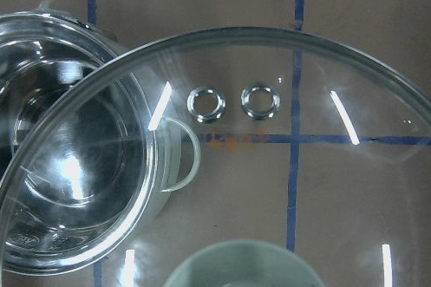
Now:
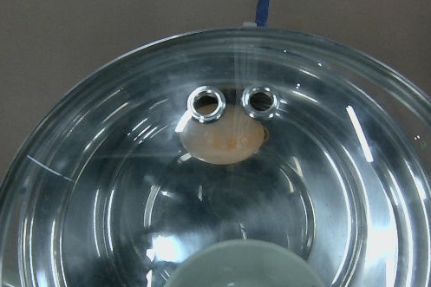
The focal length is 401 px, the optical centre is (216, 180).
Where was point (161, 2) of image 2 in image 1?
out of view
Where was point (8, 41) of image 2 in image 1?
out of view
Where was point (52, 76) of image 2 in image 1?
out of view
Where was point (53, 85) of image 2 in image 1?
out of view
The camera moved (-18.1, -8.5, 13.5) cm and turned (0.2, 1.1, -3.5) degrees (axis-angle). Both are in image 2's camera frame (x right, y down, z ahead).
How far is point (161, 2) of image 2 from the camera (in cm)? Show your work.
Same point in image 1: out of view, so can't triangulate
Depth ~ 33.4 cm
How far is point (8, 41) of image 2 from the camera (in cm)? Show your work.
Same point in image 1: out of view, so can't triangulate
Depth ~ 34.6 cm
